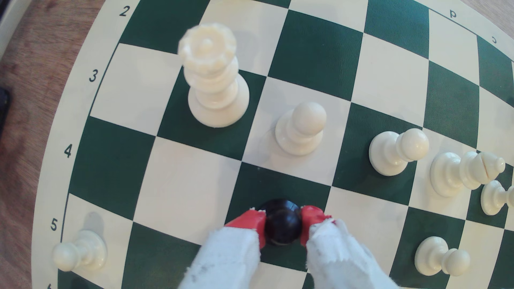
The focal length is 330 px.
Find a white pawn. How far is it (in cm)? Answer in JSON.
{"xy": [301, 127], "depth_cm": 10.7}
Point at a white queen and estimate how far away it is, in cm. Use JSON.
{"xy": [214, 80], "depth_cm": 9.5}
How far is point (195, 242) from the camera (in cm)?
12.5
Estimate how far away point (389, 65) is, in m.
0.14
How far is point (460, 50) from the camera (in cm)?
14.7
